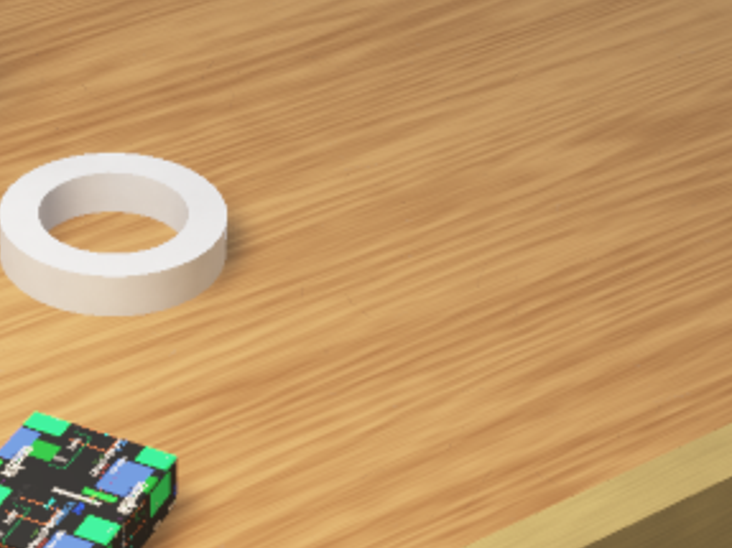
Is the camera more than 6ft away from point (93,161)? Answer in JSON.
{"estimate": false}
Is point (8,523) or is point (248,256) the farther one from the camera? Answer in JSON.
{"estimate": "point (248,256)"}
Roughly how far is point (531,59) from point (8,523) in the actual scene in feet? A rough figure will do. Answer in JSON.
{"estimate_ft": 2}
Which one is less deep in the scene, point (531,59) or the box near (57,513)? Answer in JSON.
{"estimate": "box near (57,513)"}
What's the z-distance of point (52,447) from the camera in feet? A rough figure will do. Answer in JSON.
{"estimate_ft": 4}
